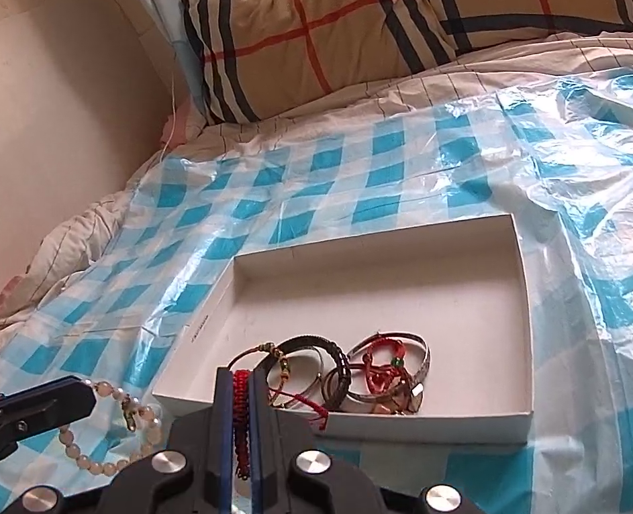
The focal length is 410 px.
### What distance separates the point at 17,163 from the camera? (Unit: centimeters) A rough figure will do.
around 80 centimeters

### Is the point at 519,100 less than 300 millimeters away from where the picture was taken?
no

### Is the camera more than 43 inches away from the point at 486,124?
no

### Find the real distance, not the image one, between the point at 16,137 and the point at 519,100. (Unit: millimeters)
around 1080 millimeters

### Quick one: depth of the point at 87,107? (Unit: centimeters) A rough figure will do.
around 99 centimeters

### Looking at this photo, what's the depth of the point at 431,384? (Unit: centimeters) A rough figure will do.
around 27 centimeters

